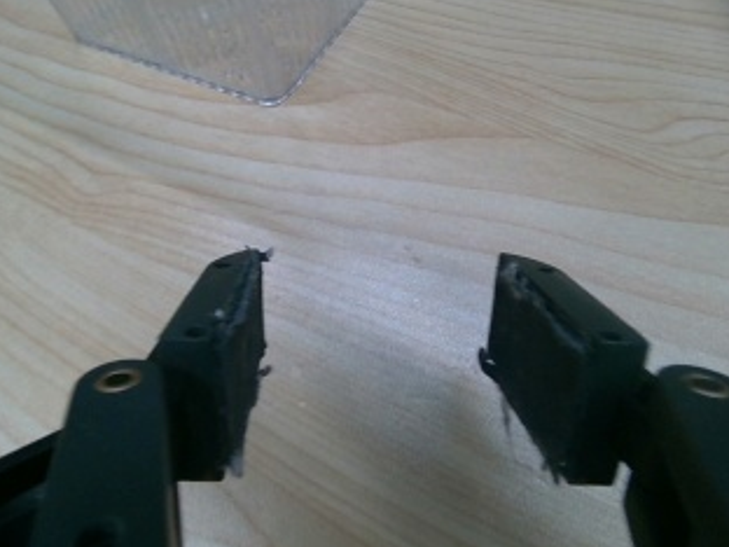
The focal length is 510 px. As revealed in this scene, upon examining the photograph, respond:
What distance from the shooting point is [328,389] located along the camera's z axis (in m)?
0.126

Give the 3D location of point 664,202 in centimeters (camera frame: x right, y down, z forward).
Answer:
(8.4, -2.0, 14.7)

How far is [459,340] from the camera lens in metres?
0.131

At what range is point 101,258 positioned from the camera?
0.481ft

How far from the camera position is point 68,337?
135mm

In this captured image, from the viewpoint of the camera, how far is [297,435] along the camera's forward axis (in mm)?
122

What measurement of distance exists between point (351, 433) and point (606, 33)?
16.0 centimetres

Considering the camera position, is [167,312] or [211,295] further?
[167,312]

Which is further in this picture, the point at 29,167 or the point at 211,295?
the point at 29,167

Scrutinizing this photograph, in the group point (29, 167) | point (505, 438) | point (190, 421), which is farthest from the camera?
point (29, 167)

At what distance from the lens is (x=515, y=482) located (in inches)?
4.54

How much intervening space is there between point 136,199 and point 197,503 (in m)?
0.093

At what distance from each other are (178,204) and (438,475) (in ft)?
0.351

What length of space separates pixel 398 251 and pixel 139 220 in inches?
3.14

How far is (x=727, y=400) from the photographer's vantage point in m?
0.067

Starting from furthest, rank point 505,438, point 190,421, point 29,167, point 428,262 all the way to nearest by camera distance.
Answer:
1. point 29,167
2. point 428,262
3. point 505,438
4. point 190,421

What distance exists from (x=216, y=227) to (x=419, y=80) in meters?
0.085

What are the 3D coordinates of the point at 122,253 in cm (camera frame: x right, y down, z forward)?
(-7.2, -0.6, 14.7)

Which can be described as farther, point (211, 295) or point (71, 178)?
point (71, 178)

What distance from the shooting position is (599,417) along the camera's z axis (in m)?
0.073

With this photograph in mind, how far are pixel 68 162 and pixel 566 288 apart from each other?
159 mm

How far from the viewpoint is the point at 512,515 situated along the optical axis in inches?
4.42

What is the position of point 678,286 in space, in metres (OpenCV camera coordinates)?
(0.081, 0.003, 0.135)
